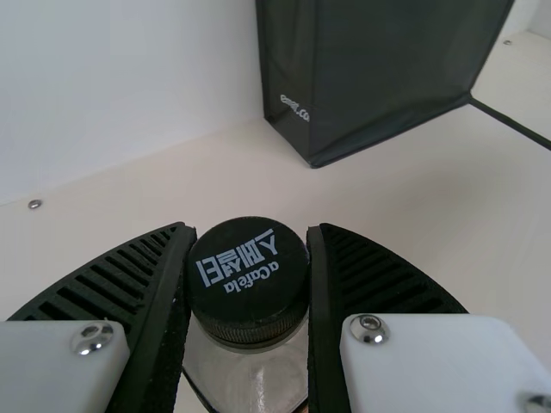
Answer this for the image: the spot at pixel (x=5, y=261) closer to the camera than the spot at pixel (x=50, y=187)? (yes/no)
yes

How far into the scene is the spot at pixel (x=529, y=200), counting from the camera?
37.1 cm

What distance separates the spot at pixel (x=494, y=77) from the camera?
54.2 cm

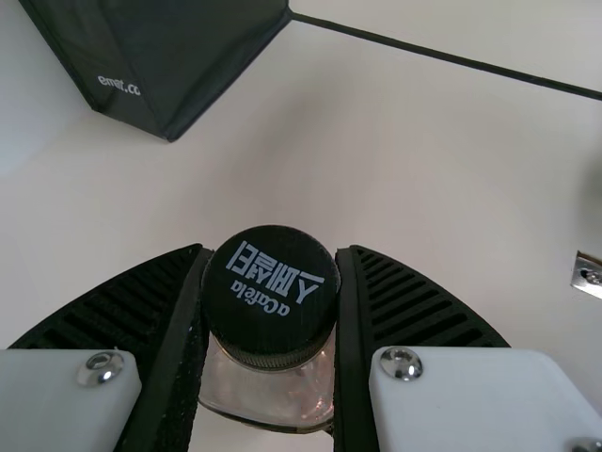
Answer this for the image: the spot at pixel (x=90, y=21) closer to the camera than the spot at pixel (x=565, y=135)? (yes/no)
yes

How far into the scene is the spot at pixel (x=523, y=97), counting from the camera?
43.3 cm

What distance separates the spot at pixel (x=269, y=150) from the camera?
40.9 cm

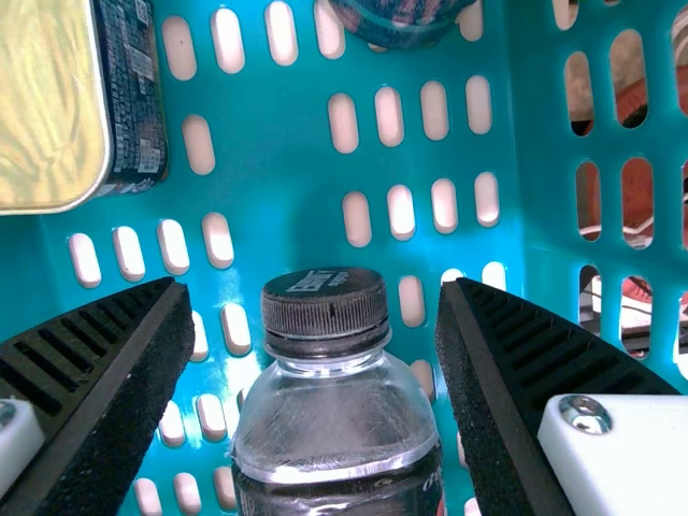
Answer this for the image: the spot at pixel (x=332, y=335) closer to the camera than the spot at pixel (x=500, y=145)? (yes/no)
yes

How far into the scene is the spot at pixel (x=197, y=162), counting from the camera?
16.2 cm

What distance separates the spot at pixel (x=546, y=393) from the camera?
7.6 cm

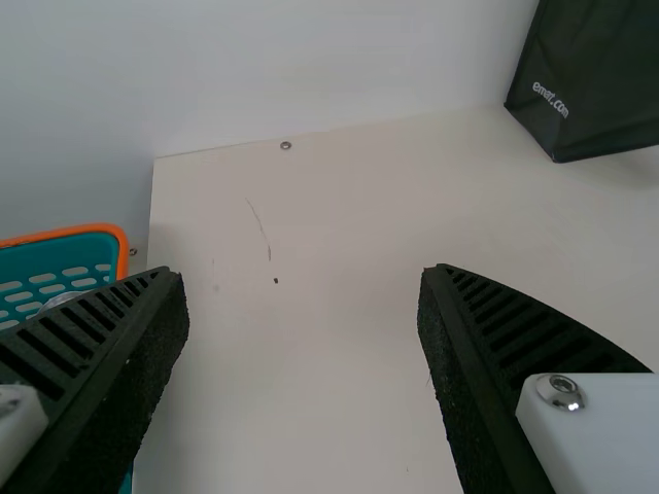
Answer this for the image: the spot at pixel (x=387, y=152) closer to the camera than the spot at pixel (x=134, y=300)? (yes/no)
no

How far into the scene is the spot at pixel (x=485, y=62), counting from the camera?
51.4 cm

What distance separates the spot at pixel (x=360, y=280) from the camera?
39.3 cm

